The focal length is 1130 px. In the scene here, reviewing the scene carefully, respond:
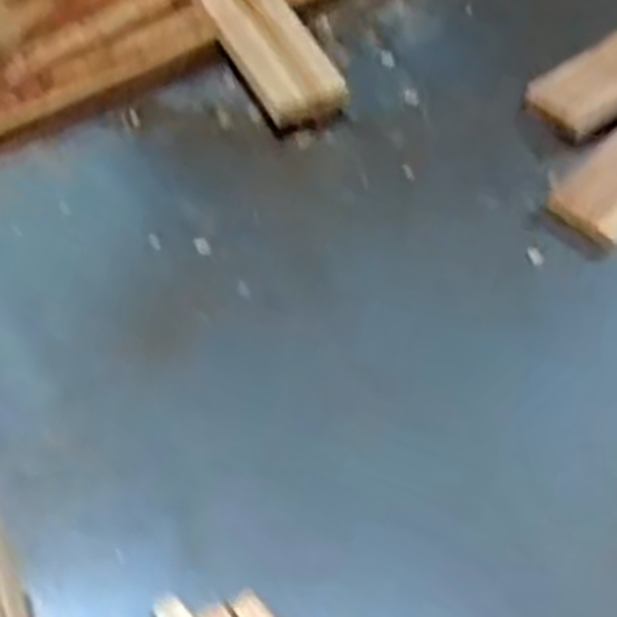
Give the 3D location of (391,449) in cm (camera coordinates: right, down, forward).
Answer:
(5.1, 8.7, 68.9)

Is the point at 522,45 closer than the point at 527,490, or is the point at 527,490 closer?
the point at 527,490

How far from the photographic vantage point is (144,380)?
2.363ft

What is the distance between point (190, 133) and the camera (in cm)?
85.9

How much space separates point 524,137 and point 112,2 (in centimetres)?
33.8

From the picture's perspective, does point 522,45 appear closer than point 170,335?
No

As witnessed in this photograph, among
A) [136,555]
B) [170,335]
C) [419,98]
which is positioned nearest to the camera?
[136,555]

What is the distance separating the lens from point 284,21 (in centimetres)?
88.4

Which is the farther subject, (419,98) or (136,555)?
(419,98)

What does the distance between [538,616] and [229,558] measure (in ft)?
0.57

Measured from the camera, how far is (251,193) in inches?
31.90

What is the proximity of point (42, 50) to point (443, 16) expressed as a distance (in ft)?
1.05

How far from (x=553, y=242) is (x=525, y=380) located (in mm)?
116

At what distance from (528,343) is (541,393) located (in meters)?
0.04

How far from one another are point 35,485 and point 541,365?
0.32 m

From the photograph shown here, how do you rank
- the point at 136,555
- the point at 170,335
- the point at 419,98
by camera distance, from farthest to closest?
1. the point at 419,98
2. the point at 170,335
3. the point at 136,555

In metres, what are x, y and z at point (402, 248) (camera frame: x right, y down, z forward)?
(0.064, -0.040, 0.786)

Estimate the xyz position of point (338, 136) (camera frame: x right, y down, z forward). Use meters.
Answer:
(0.022, -0.125, 0.856)

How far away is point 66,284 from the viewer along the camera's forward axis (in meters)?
0.76

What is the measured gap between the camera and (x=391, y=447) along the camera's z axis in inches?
27.16

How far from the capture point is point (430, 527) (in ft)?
2.15

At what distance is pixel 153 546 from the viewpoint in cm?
64.0

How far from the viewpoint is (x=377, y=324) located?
0.75 metres
